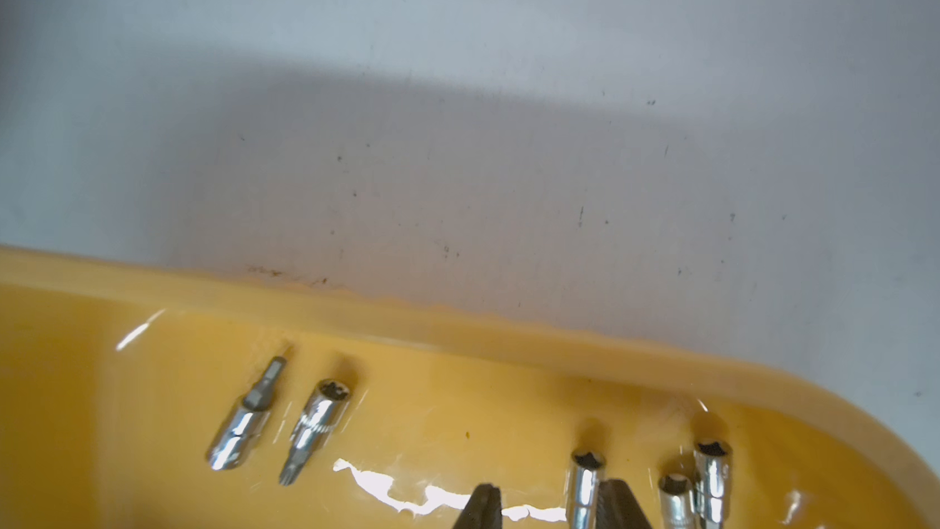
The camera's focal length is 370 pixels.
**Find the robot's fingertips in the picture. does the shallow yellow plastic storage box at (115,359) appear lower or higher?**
higher

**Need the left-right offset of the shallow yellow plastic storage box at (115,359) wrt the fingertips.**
14.7 centimeters left

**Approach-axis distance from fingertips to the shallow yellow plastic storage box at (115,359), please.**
4.4 centimeters

